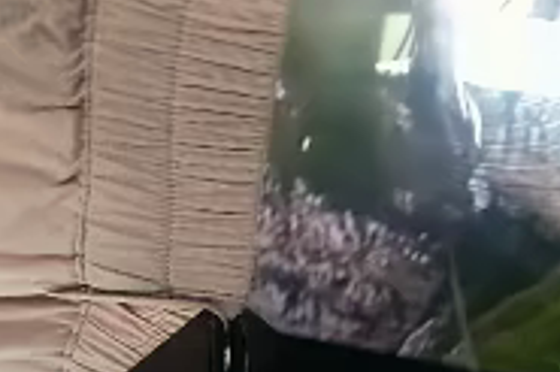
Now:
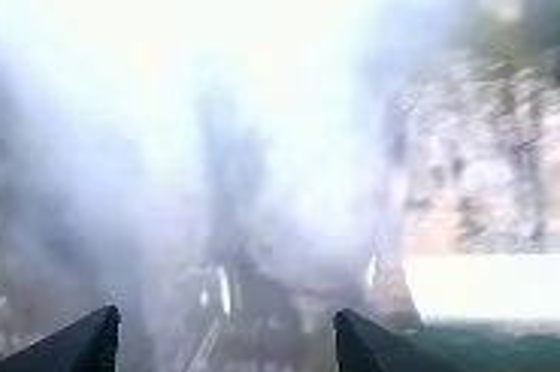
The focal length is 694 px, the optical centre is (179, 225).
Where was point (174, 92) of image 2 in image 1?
out of view
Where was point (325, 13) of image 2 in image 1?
out of view
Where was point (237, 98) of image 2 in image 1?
out of view
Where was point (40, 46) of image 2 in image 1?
out of view
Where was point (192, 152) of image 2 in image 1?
out of view
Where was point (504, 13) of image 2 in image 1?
out of view
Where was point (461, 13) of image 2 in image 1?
out of view
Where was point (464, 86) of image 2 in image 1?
out of view
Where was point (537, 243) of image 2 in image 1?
out of view
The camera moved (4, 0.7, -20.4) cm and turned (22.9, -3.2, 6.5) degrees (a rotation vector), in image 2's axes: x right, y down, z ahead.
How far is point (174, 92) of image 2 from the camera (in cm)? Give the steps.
In image 1: out of view, so can't triangulate
Estimated depth ≈ 39.8 cm
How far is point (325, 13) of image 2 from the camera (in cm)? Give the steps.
In image 1: out of view, so can't triangulate
Estimated depth ≈ 37.5 cm
